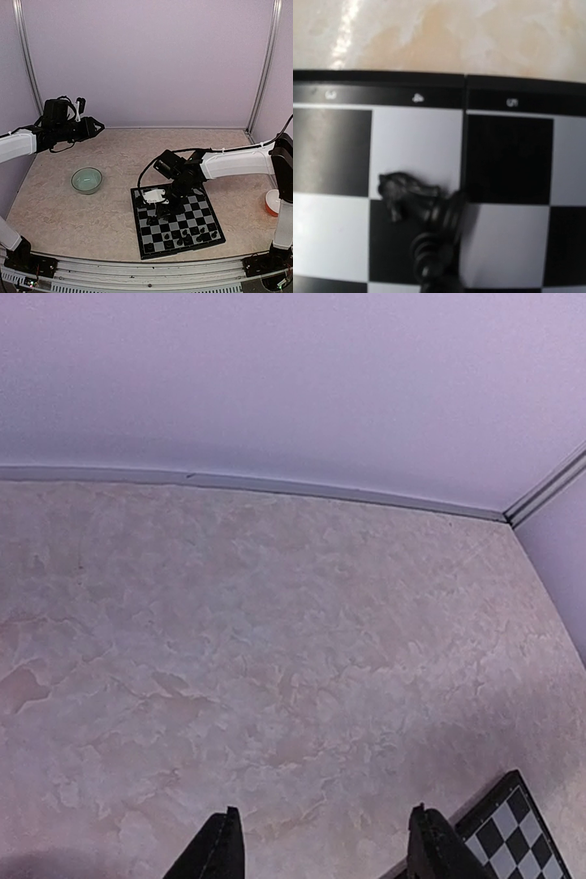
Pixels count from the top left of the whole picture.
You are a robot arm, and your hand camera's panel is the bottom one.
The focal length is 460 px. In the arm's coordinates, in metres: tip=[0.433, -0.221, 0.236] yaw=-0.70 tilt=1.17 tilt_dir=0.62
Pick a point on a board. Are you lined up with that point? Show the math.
Board: at (529, 844)
Going straight down, the gripper lands at: (149, 866)
Offset right in the image ≈ 0.371 m
Offset up in the image ≈ 0.019 m
Image right, in the arm's axes = (cos(yaw), sin(yaw)) = (cos(-0.70), sin(-0.70)) = (0.765, -0.644)
Image up, in the arm's axes = (-sin(yaw), cos(yaw)) = (0.644, 0.765)
Move = offset right × image right + offset up × image up = 0.371 × (0.765, -0.644) + 0.019 × (0.644, 0.765) = (0.296, -0.224) m
New position = tip + move = (0.433, -0.221) + (0.296, -0.224) = (0.729, -0.445) m
Length of the move = √(0.296² + (-0.224)²) = 0.371 m
Lined up (within 0.02 m)? 0.371 ≥ 0.02, so no
